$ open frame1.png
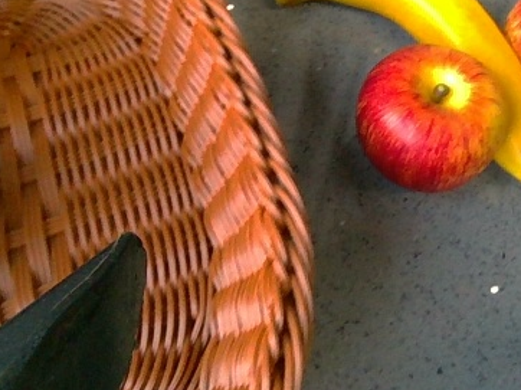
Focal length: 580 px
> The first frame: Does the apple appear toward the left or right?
right
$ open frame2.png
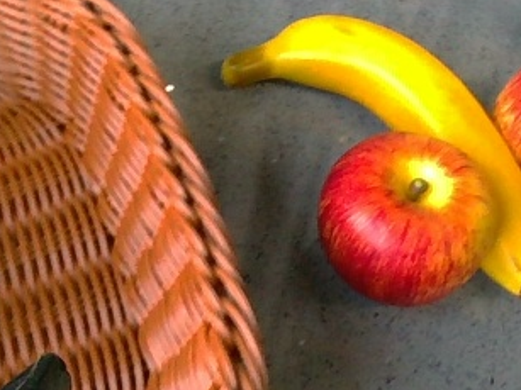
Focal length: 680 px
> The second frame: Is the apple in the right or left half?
right
